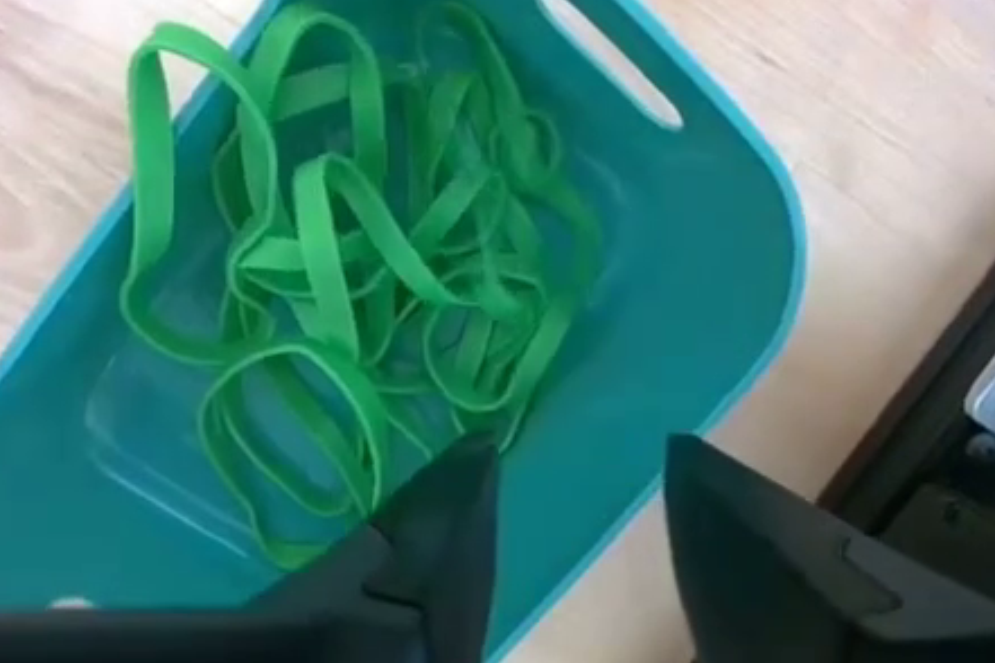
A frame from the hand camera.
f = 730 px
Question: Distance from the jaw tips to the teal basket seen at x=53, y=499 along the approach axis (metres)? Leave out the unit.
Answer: 0.035

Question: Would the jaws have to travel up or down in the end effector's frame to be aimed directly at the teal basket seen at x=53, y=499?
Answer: down

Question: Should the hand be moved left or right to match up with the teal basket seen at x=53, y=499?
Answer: left

